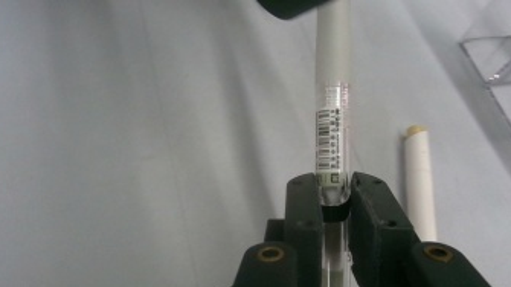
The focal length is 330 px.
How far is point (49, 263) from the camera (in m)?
0.128
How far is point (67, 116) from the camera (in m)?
0.153
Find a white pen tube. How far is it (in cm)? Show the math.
Position in the image: (420, 202)
Edge pixels: (407, 184), (433, 182)
Span in the image = √((433 - 407)² + (184 - 182)²) = 26 px
Actual span ≈ 1.3 cm
Distance from the camera = focal length × actual span / span in the image = 330 × 1.3 / 26 = 16.5 cm
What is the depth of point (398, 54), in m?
0.219
